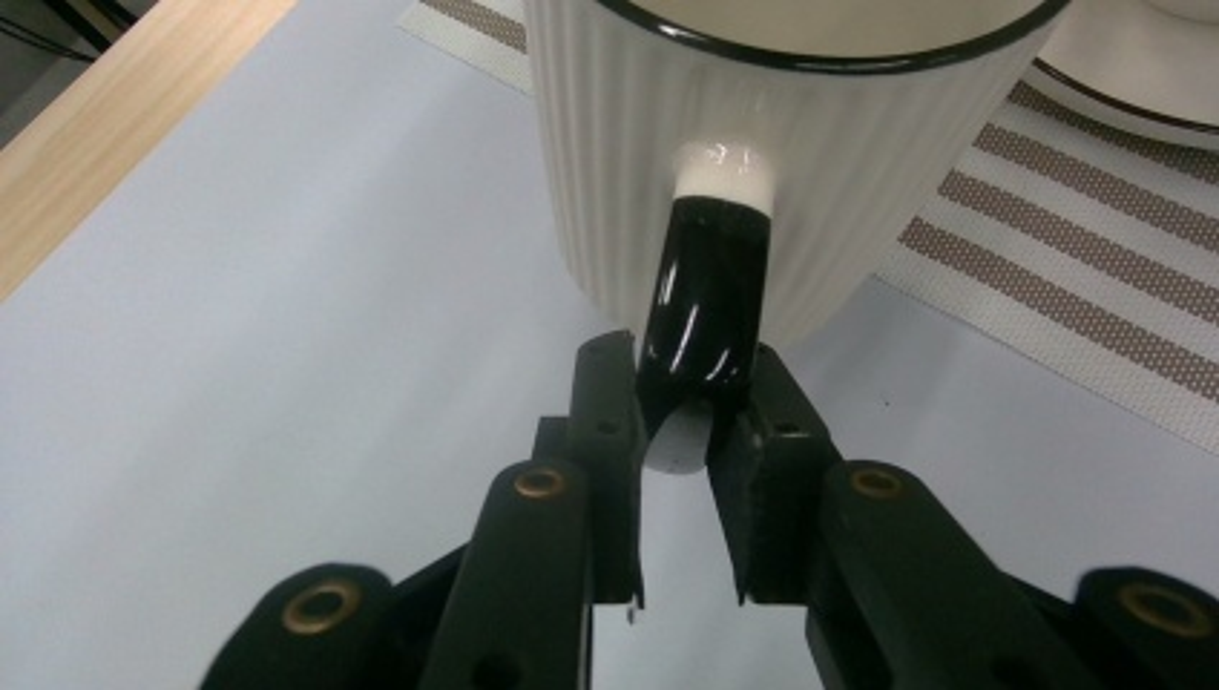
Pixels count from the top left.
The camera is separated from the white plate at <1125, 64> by 20.3 centimeters.
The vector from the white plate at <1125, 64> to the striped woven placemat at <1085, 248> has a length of 6.5 centimeters.
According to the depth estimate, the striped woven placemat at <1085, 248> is 19.5 centimeters from the camera.
